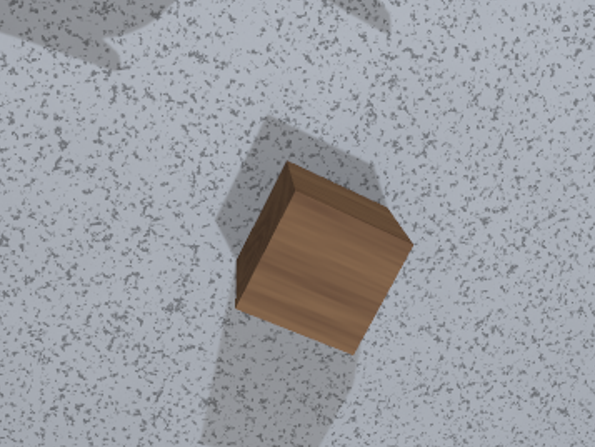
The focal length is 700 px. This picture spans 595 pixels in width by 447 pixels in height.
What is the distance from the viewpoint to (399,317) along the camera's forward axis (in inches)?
10.73

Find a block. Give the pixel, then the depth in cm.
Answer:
(319, 259), 21.8 cm

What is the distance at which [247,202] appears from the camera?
25.4cm

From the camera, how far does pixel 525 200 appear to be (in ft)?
0.859

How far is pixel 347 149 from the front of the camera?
0.821ft

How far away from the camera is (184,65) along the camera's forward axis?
0.237 m

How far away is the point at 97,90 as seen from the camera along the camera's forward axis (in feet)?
0.780

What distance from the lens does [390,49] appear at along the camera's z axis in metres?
0.240
